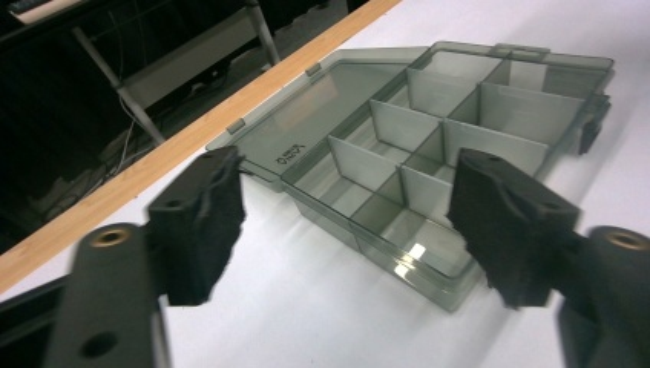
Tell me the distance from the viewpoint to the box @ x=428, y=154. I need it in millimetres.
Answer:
Roughly 222 millimetres.
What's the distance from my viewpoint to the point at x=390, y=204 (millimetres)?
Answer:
Roughly 211 millimetres.
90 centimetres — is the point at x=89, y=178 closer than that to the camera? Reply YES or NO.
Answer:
NO.
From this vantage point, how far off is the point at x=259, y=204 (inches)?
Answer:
Roughly 10.8 inches.
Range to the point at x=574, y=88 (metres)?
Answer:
Roughly 0.232 metres.
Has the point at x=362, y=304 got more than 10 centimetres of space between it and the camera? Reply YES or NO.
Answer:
YES.
